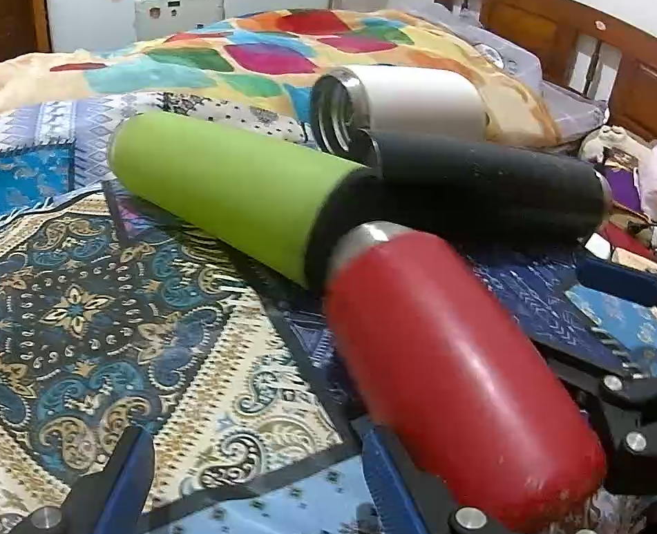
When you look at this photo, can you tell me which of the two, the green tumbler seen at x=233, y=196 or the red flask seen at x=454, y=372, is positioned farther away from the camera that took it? green tumbler
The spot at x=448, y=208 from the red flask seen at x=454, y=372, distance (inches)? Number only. 5.6
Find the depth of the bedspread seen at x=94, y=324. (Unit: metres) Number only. 0.179
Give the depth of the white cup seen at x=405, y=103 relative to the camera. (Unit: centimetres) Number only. 29.4
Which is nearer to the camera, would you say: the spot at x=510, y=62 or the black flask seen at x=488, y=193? black flask seen at x=488, y=193
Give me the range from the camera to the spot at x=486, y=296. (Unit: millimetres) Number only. 134
